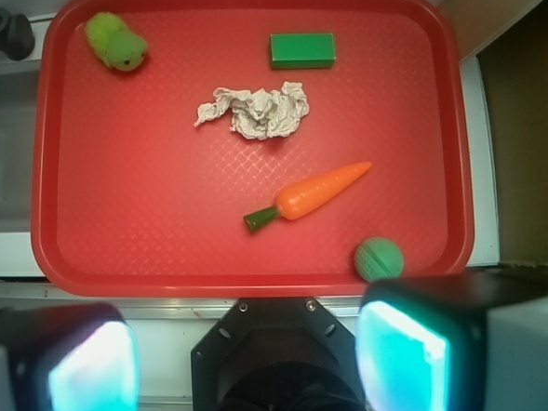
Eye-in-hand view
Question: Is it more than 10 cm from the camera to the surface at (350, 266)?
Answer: Yes

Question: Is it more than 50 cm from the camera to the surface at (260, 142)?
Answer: No

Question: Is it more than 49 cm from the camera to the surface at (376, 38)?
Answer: No

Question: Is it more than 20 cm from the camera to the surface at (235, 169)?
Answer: Yes

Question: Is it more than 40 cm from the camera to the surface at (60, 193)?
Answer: No

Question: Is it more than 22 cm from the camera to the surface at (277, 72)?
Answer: Yes

